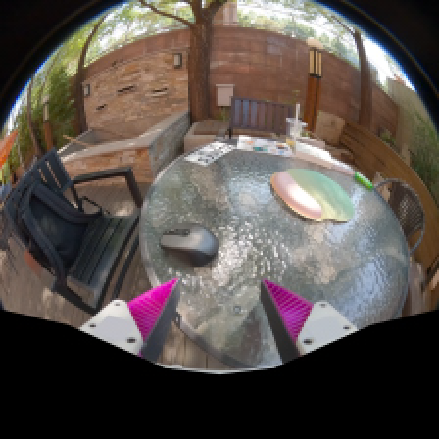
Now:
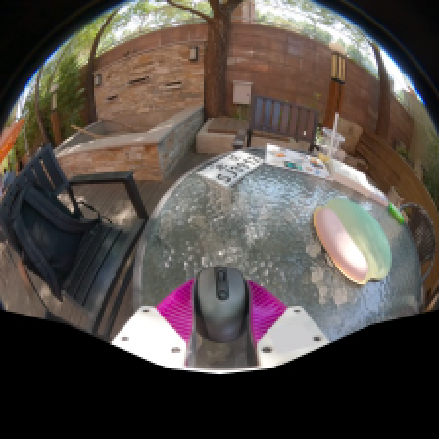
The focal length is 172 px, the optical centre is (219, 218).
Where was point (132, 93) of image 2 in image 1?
[120, 101]
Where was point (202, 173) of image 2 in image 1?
[187, 158]
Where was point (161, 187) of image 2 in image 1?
hidden
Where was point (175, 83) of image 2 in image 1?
[161, 90]
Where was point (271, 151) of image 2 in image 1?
[242, 141]
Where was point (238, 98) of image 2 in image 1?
[221, 101]
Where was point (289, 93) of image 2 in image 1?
[270, 92]
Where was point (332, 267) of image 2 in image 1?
[286, 209]
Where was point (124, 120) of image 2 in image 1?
[114, 128]
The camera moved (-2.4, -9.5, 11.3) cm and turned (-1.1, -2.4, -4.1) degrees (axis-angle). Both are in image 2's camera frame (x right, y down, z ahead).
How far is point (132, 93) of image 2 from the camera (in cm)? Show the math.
In image 1: (120, 101)
Lens distortion: too large to triangulate
Depth: about 233.3 cm
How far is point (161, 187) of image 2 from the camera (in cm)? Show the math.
In image 1: hidden, so can't triangulate
Depth: about 154.1 cm
